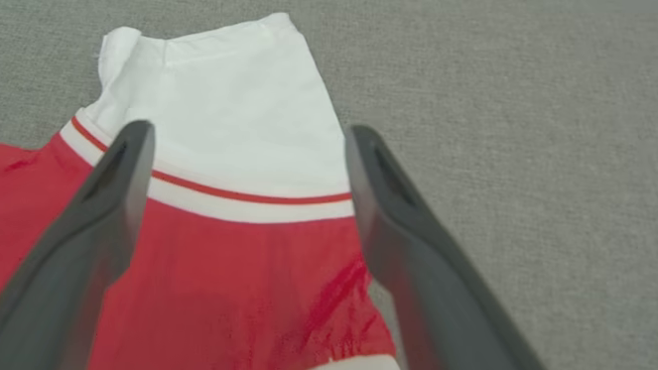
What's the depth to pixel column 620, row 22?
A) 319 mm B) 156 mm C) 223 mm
A
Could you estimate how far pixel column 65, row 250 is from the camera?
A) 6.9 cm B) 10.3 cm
A
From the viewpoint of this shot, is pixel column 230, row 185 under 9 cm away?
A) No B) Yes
A
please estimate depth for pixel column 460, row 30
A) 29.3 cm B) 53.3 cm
A
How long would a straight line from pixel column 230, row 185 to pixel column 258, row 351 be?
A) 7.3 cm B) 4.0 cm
A
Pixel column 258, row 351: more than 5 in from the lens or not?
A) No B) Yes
B
